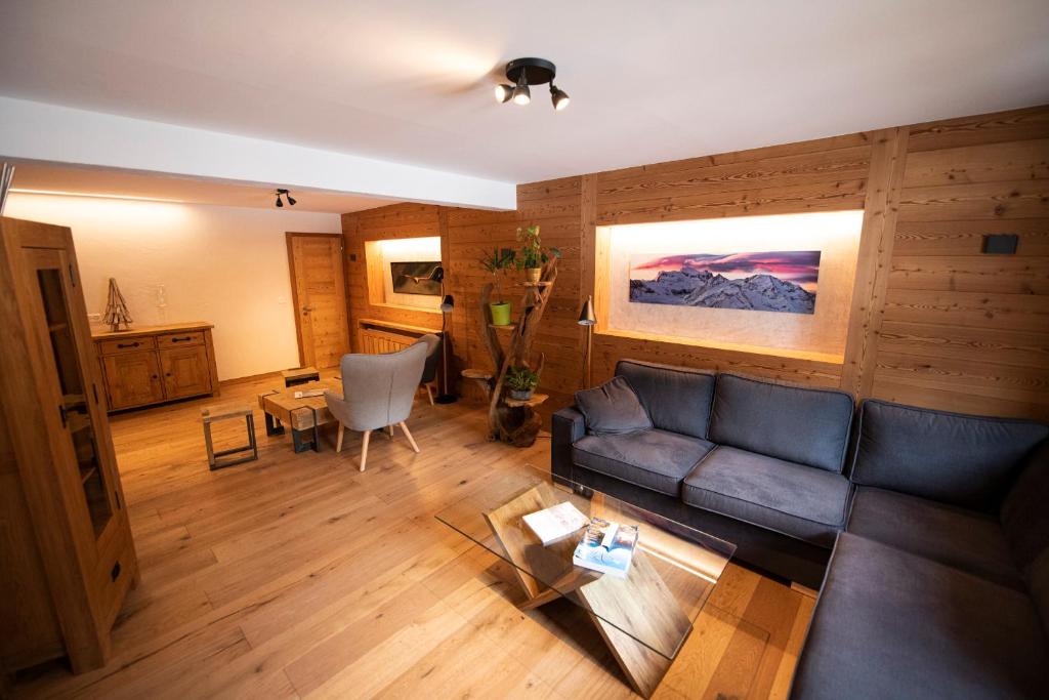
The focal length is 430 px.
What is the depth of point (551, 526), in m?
2.072
